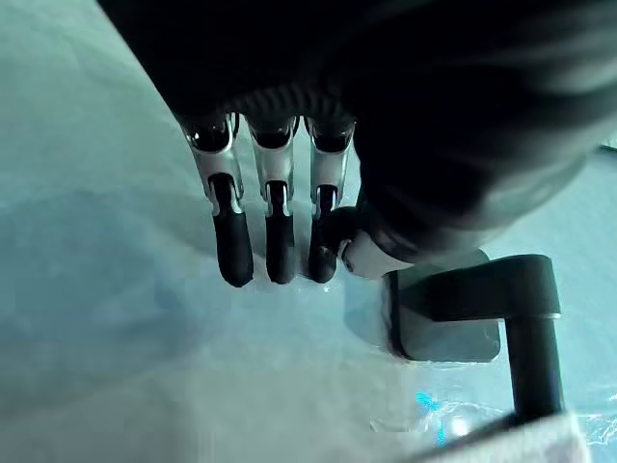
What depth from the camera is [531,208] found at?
54 millimetres

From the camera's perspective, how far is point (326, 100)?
2.30 inches

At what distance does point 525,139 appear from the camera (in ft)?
0.143

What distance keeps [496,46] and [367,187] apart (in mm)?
32

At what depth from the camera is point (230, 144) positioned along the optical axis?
0.090m

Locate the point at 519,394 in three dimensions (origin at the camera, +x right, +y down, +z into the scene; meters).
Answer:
(0.073, 0.055, 0.104)

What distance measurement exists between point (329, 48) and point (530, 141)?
1.39 inches

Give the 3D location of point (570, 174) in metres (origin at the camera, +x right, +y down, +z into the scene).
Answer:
(0.043, -0.011, 0.049)

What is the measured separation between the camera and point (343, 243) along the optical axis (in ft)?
0.280

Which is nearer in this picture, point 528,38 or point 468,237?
point 528,38

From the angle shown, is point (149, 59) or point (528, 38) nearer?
point (528, 38)

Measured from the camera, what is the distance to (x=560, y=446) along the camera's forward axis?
97mm

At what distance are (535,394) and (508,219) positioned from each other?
81 mm

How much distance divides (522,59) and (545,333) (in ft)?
0.281

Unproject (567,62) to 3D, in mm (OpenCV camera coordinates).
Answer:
(33, -23, 38)

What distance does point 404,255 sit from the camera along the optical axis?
0.229 feet

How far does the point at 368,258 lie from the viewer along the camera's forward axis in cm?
7.8

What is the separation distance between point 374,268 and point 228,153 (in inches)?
2.25

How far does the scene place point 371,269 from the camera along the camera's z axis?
0.267ft
